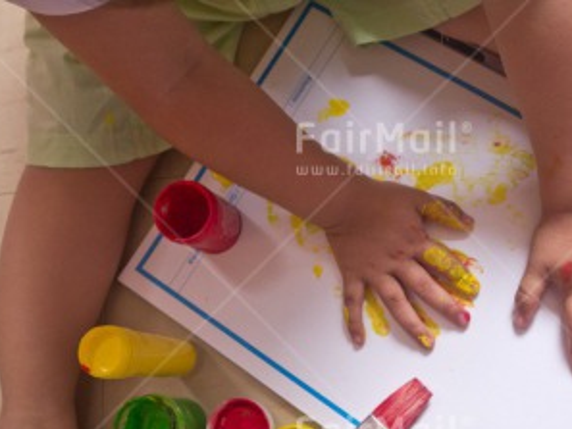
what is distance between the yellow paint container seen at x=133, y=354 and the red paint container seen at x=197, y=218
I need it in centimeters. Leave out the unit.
8.2
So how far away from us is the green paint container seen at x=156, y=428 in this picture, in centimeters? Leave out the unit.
61.7
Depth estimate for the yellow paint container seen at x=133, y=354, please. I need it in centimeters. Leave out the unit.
59.7
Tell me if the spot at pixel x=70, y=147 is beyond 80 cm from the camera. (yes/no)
No.
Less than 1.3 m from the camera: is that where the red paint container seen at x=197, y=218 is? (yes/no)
Yes.
